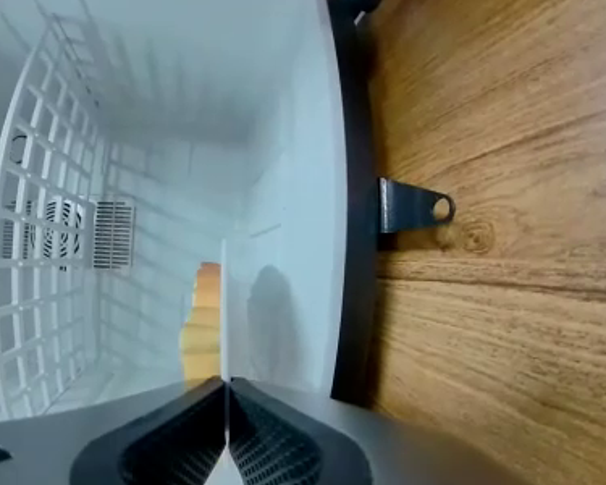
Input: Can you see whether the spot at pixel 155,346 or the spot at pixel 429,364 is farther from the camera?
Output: spot at pixel 155,346
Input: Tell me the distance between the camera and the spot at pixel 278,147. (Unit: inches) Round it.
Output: 8
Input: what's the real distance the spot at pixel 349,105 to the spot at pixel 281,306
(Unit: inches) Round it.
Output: 6
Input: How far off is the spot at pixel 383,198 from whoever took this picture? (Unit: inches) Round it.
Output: 6
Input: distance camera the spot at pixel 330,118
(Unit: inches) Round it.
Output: 6
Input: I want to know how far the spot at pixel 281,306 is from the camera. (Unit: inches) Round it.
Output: 7
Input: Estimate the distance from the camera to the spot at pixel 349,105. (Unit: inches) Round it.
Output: 6
